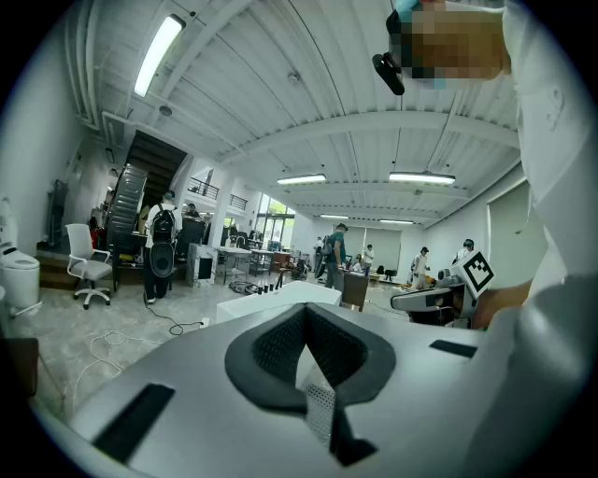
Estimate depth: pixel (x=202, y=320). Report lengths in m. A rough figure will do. Around 1.35 m.
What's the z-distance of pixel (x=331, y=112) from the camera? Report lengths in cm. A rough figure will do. About 153 cm from the camera.
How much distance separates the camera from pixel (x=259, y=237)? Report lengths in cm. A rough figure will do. Roughly 504 cm from the viewpoint.
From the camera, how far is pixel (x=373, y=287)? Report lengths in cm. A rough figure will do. 504 cm from the camera.
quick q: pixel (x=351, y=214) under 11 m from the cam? yes
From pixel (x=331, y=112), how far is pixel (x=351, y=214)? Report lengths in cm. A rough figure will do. Looks like 375 cm.
